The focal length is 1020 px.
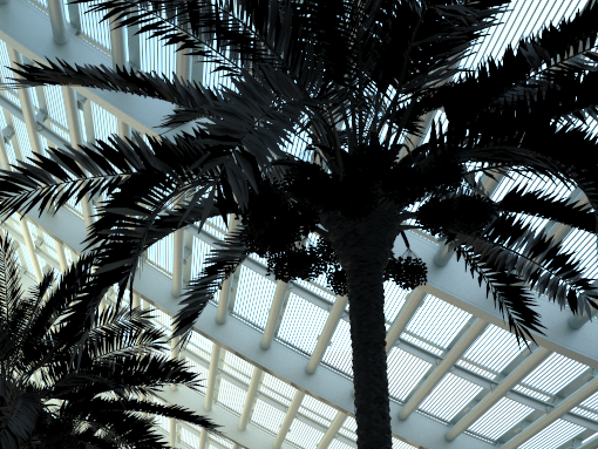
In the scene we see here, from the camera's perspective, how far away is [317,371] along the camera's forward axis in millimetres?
18898

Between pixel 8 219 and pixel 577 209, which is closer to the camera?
pixel 577 209

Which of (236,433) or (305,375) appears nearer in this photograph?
(305,375)

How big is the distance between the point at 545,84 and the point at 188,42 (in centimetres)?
248

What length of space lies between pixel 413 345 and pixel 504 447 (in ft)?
10.8

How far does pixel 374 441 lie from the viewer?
21.4ft

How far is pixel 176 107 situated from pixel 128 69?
1.04m

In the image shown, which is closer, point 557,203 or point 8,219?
point 557,203

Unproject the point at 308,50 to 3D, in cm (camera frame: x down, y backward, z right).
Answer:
(-106, -673, 6)

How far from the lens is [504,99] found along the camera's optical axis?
6.80 m

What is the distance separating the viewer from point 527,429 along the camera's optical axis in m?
16.9

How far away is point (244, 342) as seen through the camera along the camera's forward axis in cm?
1896

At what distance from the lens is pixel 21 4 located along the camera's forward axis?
1423 centimetres

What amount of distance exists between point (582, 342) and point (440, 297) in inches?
75.2

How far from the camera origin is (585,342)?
1313 centimetres

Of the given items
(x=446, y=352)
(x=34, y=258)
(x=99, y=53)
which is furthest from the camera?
(x=34, y=258)

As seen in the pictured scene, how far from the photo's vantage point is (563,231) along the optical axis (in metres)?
11.5

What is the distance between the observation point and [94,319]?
12.5 metres

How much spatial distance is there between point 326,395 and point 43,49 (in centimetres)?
813

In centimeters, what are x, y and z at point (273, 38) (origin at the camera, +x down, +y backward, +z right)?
(-123, -727, -17)

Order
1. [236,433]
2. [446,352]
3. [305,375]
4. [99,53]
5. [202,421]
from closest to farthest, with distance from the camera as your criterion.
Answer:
[202,421], [99,53], [446,352], [305,375], [236,433]

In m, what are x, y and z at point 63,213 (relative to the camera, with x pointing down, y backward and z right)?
(-0.18, -19.65, -4.44)

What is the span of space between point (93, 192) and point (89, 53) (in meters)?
7.16
